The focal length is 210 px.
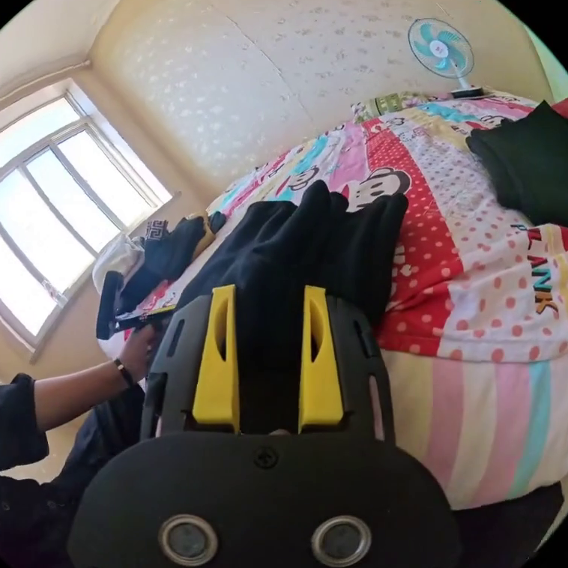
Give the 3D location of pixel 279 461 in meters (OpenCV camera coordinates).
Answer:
(0.000, 0.044, 0.041)

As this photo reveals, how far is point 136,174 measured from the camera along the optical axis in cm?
160.7

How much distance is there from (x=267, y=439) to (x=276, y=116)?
1749 mm

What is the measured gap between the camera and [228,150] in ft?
5.175

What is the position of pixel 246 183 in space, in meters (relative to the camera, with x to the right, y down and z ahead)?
(-0.232, -0.654, 1.277)

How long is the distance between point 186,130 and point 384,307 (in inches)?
84.06

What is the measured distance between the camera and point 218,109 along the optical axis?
4.221 ft

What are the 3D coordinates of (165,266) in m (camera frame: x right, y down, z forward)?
(-0.395, -0.063, 0.632)

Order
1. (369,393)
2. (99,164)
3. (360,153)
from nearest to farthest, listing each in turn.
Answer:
(369,393), (360,153), (99,164)

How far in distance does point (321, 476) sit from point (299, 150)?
1.463 metres

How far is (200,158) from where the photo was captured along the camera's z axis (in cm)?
168.1

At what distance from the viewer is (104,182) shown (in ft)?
4.549

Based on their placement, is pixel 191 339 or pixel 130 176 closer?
pixel 191 339

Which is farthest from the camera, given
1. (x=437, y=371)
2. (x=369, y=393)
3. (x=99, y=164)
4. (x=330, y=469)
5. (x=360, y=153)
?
(x=99, y=164)

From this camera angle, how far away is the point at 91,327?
45.19 inches

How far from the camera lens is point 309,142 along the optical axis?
1247 millimetres

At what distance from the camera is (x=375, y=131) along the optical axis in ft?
2.350

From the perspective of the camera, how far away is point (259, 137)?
142.7 centimetres

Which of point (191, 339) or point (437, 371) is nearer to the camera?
point (191, 339)

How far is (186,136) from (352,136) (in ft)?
4.914

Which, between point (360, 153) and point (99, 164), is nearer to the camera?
point (360, 153)

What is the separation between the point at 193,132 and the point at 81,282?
5.114 ft

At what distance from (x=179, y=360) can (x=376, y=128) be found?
109.9 cm
